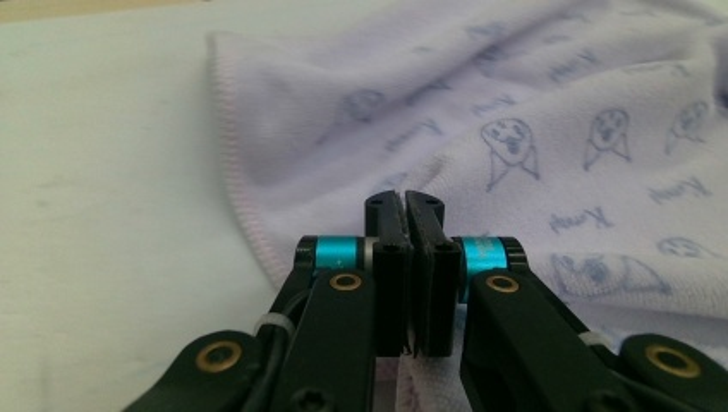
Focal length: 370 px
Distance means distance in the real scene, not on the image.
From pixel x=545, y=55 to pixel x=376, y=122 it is 3.9 inches.
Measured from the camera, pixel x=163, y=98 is 6.5 inches away.
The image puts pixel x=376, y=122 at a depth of 6.1 inches.
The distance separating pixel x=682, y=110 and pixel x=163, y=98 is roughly 9.3 inches.
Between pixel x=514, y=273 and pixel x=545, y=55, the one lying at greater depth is pixel x=545, y=55.
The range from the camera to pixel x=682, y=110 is 6.7 inches.
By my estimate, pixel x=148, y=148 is 5.7 inches from the camera.
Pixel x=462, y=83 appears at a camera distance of 6.9 inches.
